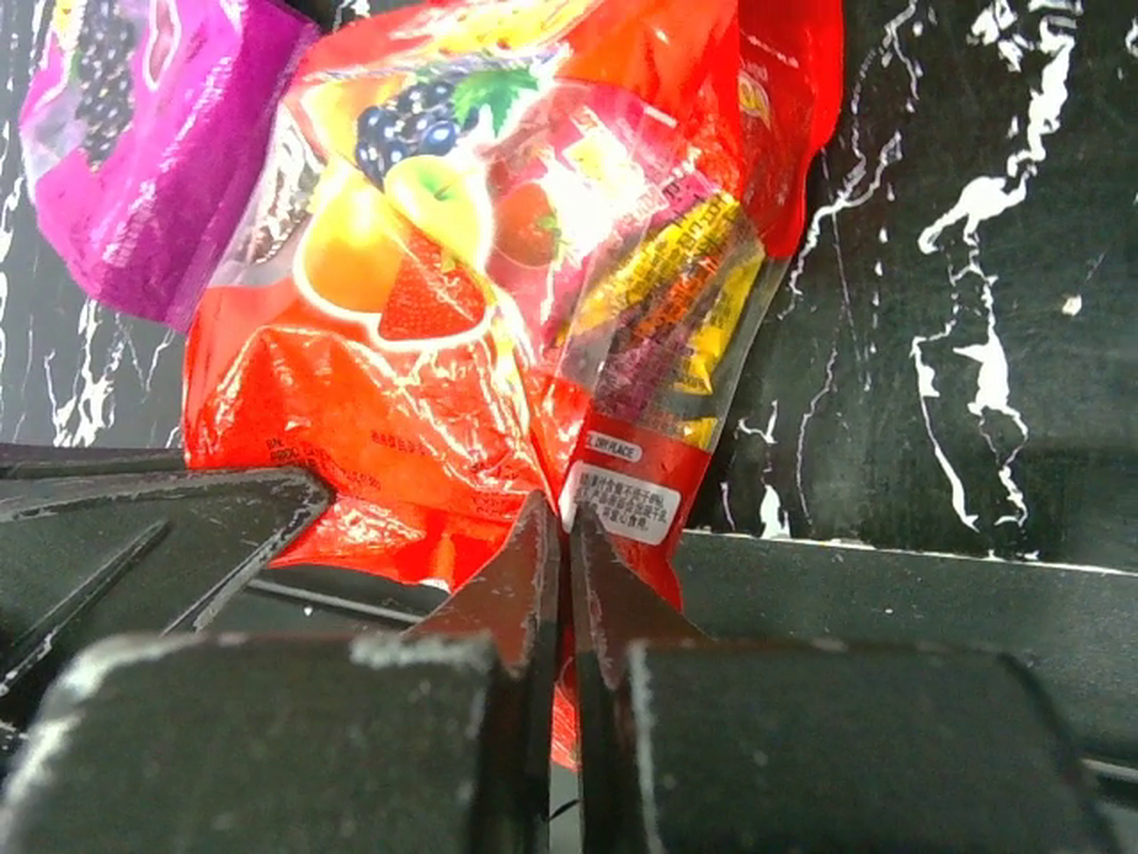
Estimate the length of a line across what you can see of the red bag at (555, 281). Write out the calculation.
Actual size ≈ 13.2 cm
Endpoints: (235, 238), (763, 310)
Apparent size = √((763 - 235)² + (310 - 238)²) = 533 px
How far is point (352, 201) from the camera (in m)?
0.15
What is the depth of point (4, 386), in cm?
43.5
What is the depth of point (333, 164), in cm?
15.7
